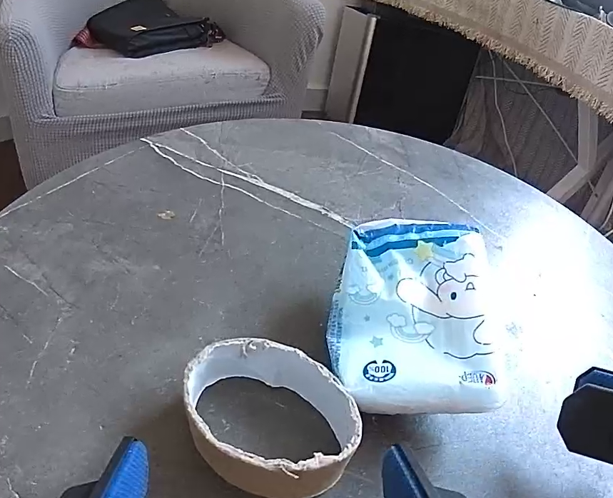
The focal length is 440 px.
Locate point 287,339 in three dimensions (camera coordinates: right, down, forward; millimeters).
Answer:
(-7, 34, 164)

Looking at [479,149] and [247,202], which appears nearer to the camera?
[247,202]

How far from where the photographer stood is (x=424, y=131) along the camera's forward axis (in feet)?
5.305

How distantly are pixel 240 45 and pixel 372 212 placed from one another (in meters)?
0.982

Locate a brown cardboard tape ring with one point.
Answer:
(273, 432)

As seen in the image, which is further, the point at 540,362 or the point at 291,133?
the point at 291,133

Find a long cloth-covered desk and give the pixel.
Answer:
(587, 47)

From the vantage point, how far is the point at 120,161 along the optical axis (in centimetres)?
24.5

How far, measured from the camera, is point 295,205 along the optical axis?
234mm

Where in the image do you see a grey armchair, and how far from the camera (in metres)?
(159,68), 0.858 metres

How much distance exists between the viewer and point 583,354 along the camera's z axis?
0.191 metres

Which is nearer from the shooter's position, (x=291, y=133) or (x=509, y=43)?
(x=291, y=133)

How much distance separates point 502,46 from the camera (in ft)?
2.966

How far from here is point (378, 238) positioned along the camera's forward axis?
168mm

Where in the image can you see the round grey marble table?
[95, 304]

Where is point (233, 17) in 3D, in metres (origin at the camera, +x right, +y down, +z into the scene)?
(-0.172, -0.623, 1.039)

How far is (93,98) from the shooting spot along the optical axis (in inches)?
31.37

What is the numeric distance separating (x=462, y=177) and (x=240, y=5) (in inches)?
37.50

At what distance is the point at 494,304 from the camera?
0.471 feet

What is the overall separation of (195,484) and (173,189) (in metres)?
0.159

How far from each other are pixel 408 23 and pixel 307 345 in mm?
1442
